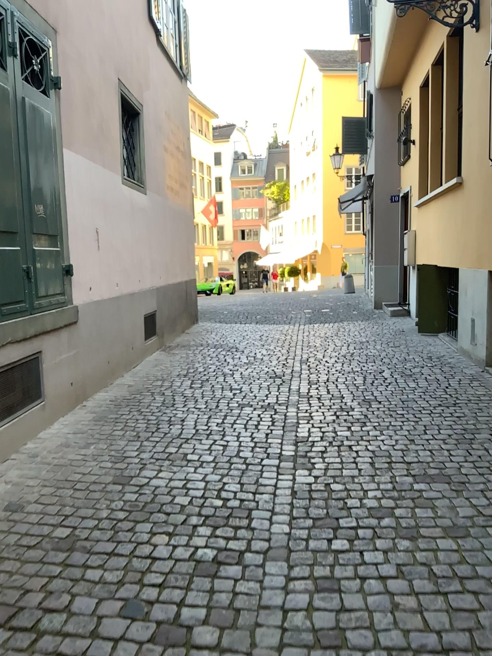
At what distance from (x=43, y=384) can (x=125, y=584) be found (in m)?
2.17

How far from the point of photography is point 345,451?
11.8 ft

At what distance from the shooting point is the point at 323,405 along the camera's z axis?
4676 millimetres

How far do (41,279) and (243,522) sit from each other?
2.35 metres

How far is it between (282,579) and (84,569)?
32.2 inches

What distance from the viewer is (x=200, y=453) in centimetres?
361

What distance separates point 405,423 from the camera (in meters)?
4.07

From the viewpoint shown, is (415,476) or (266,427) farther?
(266,427)

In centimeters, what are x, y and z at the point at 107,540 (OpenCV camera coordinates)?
(-63, 100, 250)

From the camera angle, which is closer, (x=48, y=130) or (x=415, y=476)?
(x=415, y=476)

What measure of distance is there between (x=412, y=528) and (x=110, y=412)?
276cm

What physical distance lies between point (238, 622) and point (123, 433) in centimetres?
227

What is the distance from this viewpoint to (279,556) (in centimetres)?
236

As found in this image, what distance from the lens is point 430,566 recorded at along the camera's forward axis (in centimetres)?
221

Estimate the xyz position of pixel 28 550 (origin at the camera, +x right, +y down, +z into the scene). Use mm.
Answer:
(-955, 1014, 2410)

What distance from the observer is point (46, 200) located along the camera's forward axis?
4109 mm

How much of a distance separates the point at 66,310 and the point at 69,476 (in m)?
1.62

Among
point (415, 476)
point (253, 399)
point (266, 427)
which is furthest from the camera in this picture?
point (253, 399)

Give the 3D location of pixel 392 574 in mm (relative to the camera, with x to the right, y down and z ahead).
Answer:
(584, 1004, 2170)

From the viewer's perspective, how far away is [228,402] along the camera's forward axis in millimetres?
4848

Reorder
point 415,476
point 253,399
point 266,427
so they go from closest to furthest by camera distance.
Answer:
1. point 415,476
2. point 266,427
3. point 253,399

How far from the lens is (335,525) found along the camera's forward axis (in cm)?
260
